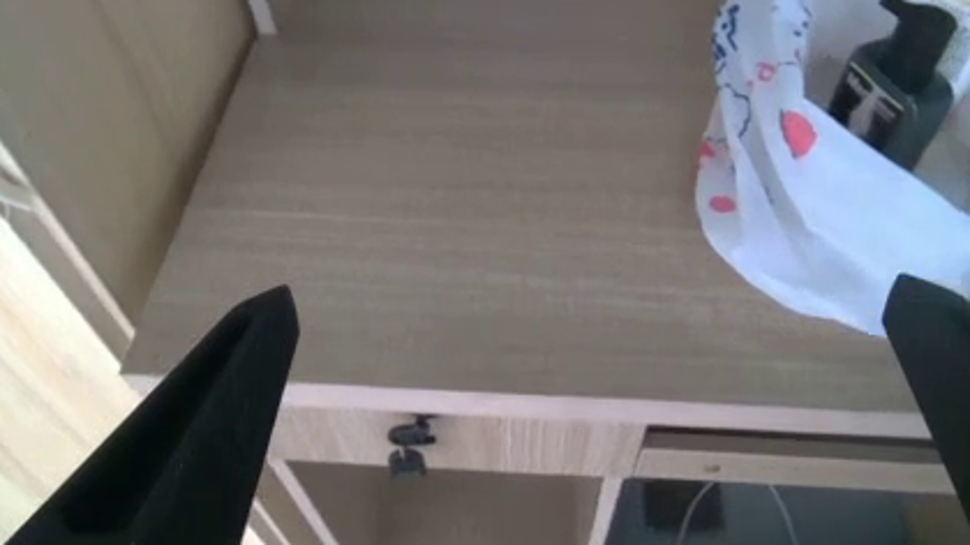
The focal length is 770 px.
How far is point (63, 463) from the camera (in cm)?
67.7
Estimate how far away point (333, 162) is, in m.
0.538
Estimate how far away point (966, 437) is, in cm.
10.6
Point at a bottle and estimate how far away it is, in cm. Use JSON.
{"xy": [894, 93], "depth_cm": 44.7}
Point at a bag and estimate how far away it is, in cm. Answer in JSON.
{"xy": [827, 222], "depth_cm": 43.1}
